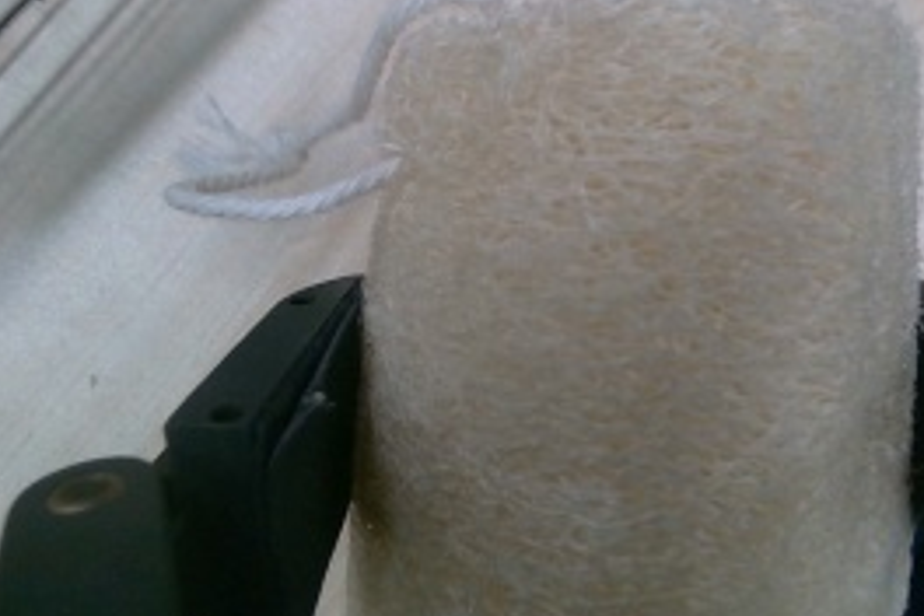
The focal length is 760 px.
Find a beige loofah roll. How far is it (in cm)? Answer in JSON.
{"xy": [631, 530], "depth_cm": 7.1}
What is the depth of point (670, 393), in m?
0.07
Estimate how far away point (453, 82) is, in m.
0.07
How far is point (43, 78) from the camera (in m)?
0.14
